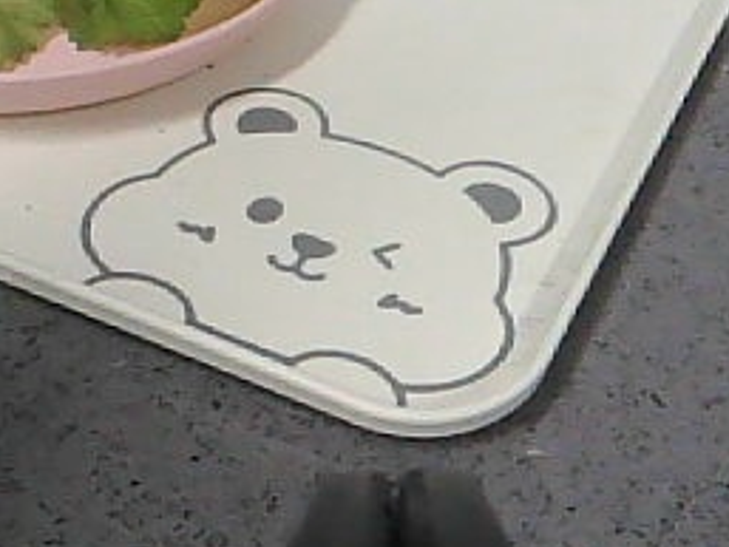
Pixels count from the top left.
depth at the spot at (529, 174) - 40.2 centimetres.
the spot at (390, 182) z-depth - 39.3 centimetres.
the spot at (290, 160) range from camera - 39.6 centimetres.
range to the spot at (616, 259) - 38.2 centimetres.
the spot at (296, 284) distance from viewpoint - 35.9 centimetres.
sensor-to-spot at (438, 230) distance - 38.0 centimetres.
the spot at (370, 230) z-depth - 37.8 centimetres.
